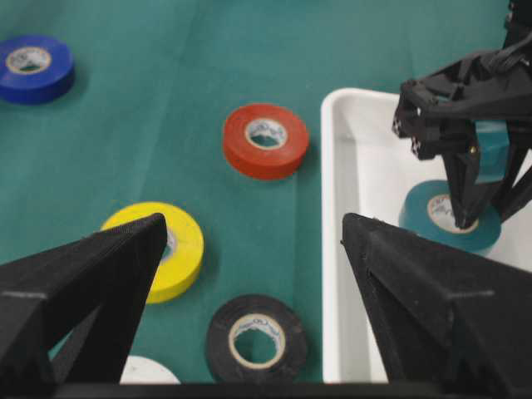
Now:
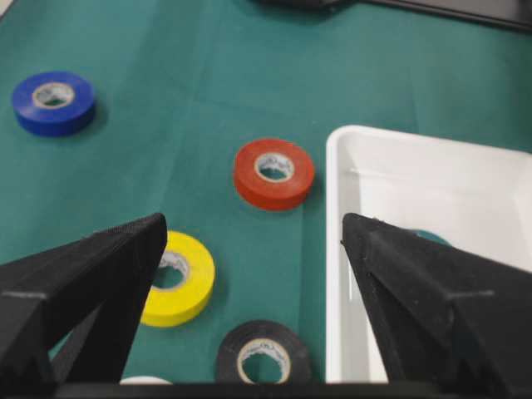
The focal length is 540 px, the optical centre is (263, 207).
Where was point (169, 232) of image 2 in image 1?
[156, 204]
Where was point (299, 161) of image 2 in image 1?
[292, 127]
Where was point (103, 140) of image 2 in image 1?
[83, 108]
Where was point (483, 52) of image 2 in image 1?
[484, 12]
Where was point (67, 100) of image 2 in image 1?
[44, 65]
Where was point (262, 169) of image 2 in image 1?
[253, 136]
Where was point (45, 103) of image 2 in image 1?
[19, 69]
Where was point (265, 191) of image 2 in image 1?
[256, 159]
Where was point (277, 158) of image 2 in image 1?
[268, 124]
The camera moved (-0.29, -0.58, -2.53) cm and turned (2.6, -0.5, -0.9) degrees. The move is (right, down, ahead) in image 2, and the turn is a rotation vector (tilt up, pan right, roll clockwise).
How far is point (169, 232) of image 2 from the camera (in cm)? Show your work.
In image 1: (156, 204)
Lens distortion: small
Without the rotation = (156, 204) rotated by (-2.6, 0.5, 0.9) degrees = (161, 227)
Shift in x = 161 − 169 = -8 px, too small to triangulate
Depth by eye ≈ 42.3 cm
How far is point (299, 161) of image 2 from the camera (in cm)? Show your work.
In image 1: (292, 127)
Lens distortion: small
Without the rotation = (292, 127) rotated by (-2.6, 0.5, 0.9) degrees = (298, 152)
Shift in y = 152 − 161 = -9 px, too small to triangulate
Depth by eye ≈ 49.0 cm
